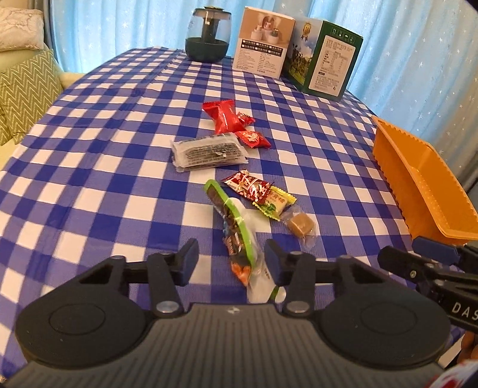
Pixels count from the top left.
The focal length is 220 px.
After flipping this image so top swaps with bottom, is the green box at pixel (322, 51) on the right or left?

right

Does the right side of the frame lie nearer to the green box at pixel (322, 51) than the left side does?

yes

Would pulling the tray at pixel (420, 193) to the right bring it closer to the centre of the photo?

no

